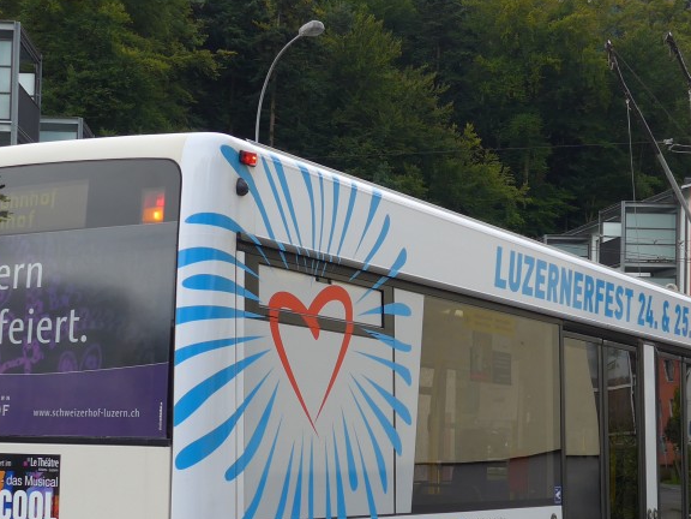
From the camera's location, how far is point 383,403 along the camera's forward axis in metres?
6.20

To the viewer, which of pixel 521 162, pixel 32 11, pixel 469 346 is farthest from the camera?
pixel 521 162

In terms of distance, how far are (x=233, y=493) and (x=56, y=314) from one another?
1088mm

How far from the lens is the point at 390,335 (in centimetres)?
630

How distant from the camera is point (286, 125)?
55.7m

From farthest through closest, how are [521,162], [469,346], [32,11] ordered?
[521,162]
[32,11]
[469,346]

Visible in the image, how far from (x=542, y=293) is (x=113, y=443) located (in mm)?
3306

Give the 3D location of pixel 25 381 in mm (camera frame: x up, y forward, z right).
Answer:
(-499, 5613, -1310)

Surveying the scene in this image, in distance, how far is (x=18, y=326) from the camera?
5.70 meters

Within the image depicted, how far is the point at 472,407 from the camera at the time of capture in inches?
274

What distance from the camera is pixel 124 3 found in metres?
54.1

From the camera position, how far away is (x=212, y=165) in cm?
540

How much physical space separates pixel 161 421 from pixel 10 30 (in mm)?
31889

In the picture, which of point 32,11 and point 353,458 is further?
point 32,11

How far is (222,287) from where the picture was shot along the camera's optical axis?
5297mm

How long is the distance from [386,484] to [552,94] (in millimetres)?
62967

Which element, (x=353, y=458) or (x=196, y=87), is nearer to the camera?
(x=353, y=458)

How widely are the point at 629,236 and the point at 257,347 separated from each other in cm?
5298

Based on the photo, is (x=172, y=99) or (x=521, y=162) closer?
(x=172, y=99)

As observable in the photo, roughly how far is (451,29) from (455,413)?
6369cm

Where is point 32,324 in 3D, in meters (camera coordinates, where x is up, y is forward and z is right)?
(-0.27, 5.66, -1.29)

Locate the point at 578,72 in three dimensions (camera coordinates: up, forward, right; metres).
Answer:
(8.90, 66.66, 11.17)

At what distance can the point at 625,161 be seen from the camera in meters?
67.4
